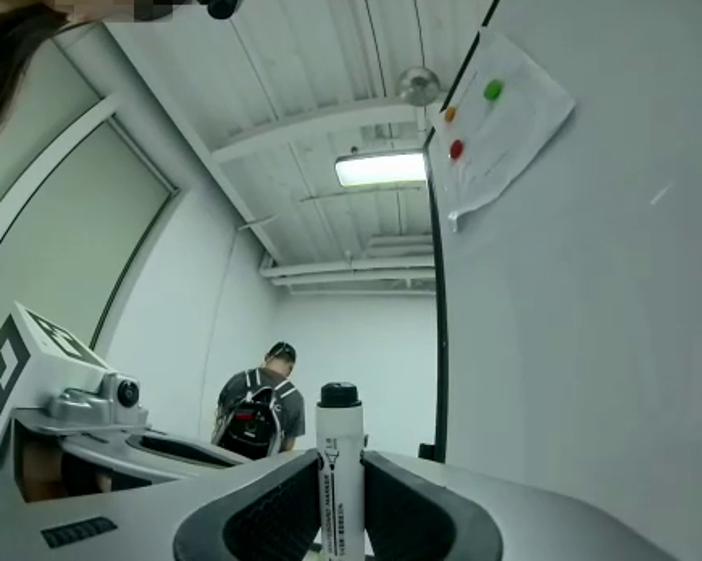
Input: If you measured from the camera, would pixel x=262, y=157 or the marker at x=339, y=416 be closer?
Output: the marker at x=339, y=416
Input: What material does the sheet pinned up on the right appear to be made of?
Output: White paper
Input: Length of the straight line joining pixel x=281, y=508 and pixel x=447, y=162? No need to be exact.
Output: 0.5 m
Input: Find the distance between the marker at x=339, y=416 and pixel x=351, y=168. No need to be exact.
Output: 1.6 m
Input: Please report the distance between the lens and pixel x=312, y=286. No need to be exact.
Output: 2.5 m
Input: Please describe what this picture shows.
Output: A gripper holds a white marker with a black cap upright beside a large white board, while a person wearing a backpack stands in the background of a white room with a lit ceiling lamp.
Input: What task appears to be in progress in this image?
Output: Gripping and handling a marker
